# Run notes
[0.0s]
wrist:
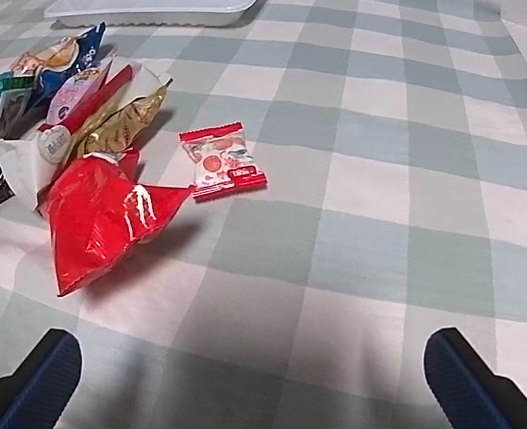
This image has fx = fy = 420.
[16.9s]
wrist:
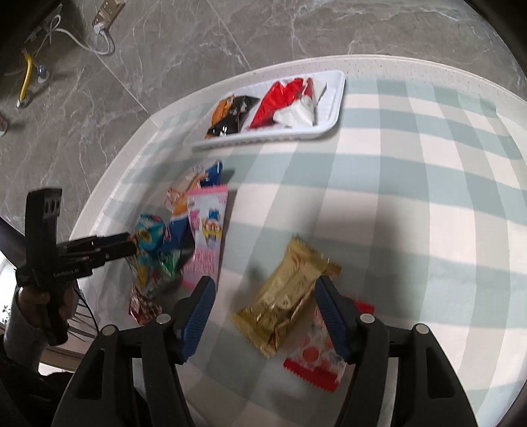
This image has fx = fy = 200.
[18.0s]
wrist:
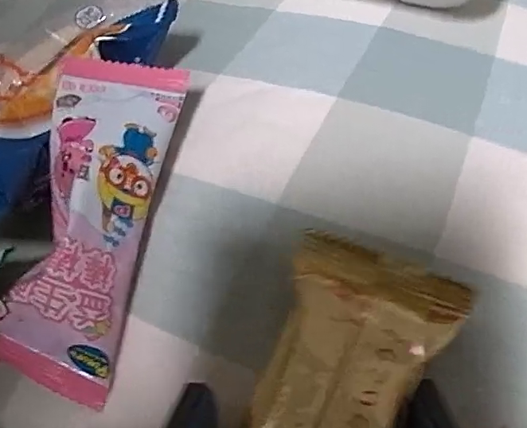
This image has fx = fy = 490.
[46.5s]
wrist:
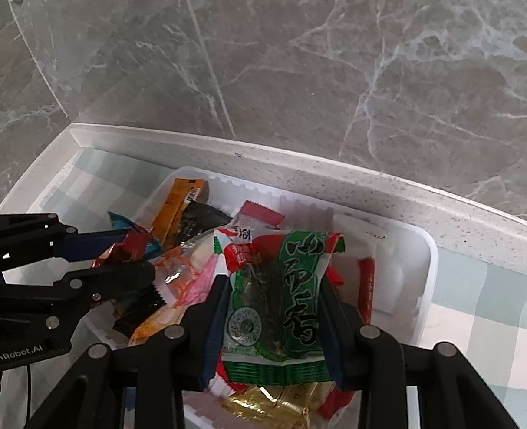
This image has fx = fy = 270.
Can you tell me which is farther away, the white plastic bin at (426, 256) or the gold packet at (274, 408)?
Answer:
white plastic bin
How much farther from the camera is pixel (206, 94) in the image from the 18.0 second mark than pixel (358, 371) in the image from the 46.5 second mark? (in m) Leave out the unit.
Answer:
0.13
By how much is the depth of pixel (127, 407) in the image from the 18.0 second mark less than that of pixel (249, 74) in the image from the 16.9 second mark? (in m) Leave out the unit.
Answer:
0.21
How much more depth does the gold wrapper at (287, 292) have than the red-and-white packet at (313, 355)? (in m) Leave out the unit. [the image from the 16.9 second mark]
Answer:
0.04
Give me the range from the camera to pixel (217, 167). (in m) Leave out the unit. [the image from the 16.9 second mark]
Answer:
0.24
